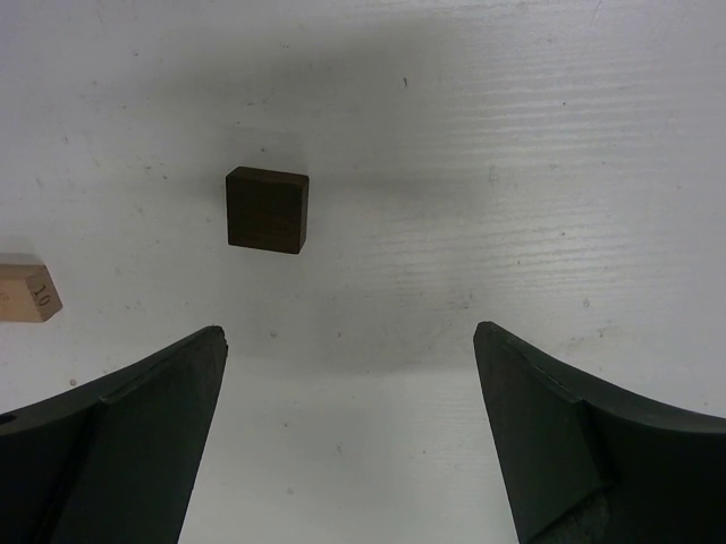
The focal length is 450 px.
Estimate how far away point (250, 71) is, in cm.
16.2
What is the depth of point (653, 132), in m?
0.159
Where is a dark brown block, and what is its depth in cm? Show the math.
Position in the image: (266, 198)
Edge pixels: (227, 204), (307, 215)
Apparent span = sqrt((307 - 227)^2 + (215 - 204)^2) = 81 px
True span ≈ 3.1 cm
Depth = focal length * true span / apparent span = 450 * 3.1 / 81 = 17.2 cm
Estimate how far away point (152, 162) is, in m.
0.183
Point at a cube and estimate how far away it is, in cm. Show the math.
Position in the image: (28, 295)
Edge pixels: (31, 265), (31, 321)
Apparent span = 321 - 265 = 56 px
True span ≈ 2.7 cm
Depth = focal length * true span / apparent span = 450 * 2.7 / 56 = 21.7 cm
